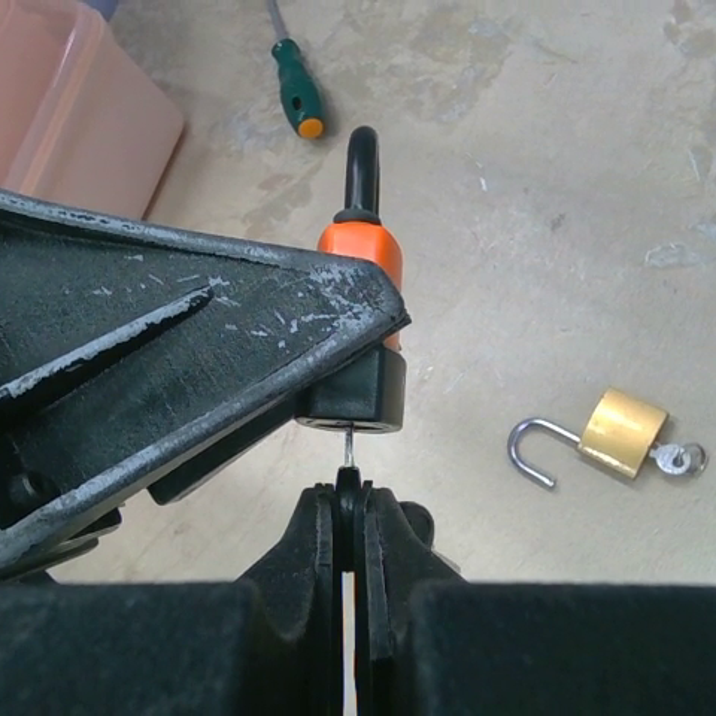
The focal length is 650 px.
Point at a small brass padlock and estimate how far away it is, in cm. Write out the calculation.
Position in the image: (619, 443)
Opposite edges: (602, 396), (609, 469)
Size in the image = √((609 - 602)² + (469 - 396)²) = 73 px
True size ≈ 3.6 cm
Depth = focal length · true size / size in the image = 650 · 3.6 / 73 = 32.1 cm
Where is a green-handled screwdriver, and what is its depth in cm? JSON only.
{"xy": [299, 90], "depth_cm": 43.8}
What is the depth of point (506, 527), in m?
0.341
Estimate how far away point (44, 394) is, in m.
0.112
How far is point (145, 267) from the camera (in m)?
0.120
